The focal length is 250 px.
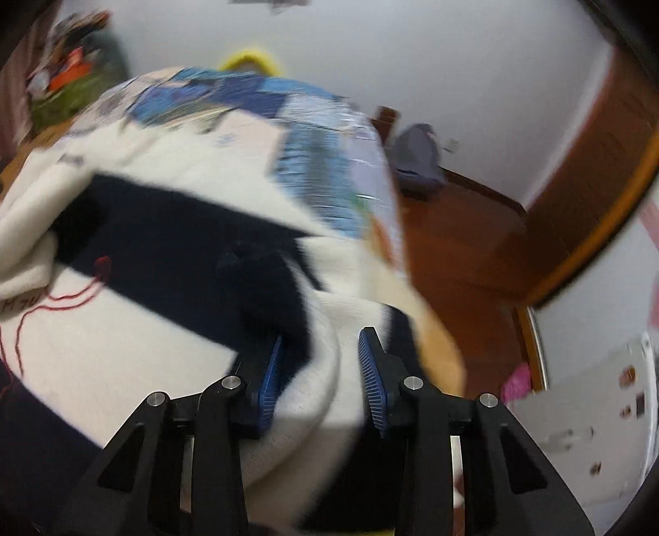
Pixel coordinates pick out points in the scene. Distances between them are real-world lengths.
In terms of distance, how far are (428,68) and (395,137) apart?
0.49 metres

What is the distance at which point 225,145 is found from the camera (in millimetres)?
234

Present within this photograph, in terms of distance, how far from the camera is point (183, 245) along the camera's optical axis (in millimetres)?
152

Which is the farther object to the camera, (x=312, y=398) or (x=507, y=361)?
(x=507, y=361)

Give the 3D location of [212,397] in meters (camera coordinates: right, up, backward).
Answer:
(-0.034, -0.038, -0.067)

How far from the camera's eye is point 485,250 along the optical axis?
1.18 metres

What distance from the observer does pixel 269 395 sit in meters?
0.08

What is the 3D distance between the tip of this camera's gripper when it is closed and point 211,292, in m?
0.07

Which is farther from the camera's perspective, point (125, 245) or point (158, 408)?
point (125, 245)

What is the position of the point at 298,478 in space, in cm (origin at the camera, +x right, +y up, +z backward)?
(-0.9, -8.0, -7.6)

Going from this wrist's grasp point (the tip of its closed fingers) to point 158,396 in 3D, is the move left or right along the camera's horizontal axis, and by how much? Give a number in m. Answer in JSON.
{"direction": "left", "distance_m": 0.056}

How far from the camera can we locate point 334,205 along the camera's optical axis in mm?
215

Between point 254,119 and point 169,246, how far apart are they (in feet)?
0.71

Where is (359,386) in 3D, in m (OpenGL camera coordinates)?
(0.016, -0.047, -0.099)

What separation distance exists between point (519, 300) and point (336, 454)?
4.559 ft

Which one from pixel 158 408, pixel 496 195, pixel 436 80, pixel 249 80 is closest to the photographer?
pixel 158 408

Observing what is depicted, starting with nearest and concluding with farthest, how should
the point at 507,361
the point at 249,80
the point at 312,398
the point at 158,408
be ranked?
the point at 158,408, the point at 312,398, the point at 249,80, the point at 507,361

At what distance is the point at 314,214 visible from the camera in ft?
0.64

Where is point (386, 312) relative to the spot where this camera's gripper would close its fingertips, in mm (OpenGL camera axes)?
(33, 16, -1)

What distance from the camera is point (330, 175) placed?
25.2 cm

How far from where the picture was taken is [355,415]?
0.09m

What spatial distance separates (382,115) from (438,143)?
881mm

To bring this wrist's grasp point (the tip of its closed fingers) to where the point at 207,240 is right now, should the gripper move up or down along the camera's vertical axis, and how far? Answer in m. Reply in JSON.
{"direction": "up", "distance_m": 0.059}

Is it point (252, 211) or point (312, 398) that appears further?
point (252, 211)

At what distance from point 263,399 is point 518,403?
1.07m

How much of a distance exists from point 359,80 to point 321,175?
4.189 feet

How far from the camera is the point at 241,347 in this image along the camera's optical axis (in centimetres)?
13.6
